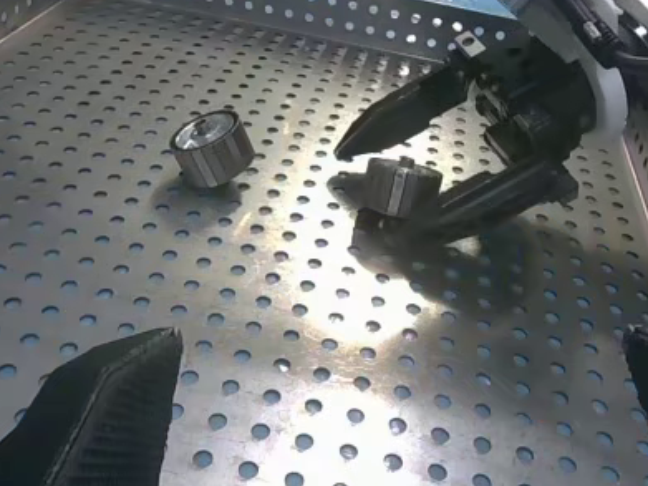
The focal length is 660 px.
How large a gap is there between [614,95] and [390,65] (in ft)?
0.682

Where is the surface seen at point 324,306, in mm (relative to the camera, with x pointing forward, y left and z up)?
(262, 0, -26)

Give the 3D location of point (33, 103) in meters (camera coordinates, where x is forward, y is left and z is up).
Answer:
(0.360, 0.158, 0.076)

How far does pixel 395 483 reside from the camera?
20.1 centimetres

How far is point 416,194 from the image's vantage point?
0.304m

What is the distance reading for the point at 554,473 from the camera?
0.209 meters

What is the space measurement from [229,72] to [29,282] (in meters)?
0.213

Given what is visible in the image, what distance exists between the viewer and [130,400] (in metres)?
0.080

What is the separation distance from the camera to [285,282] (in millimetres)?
270

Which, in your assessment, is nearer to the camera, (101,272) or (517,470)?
(517,470)

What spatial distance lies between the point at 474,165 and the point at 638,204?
9.1cm

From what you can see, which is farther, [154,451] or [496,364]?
[496,364]

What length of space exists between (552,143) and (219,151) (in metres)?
0.147

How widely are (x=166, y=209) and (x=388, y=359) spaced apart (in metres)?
0.128

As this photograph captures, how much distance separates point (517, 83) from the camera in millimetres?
292

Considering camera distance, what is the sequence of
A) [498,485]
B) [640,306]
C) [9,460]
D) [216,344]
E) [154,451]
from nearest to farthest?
[9,460], [154,451], [498,485], [216,344], [640,306]

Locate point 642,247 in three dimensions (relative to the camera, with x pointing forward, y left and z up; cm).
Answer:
(32.0, -15.8, -0.3)

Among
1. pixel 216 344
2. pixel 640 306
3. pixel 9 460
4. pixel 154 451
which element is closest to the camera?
pixel 9 460

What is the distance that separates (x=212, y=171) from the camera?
303 millimetres

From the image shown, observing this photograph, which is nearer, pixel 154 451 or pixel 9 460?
pixel 9 460

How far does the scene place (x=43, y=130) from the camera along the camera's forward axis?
1.111ft

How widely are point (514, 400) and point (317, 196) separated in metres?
0.140

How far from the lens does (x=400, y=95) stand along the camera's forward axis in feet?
1.113
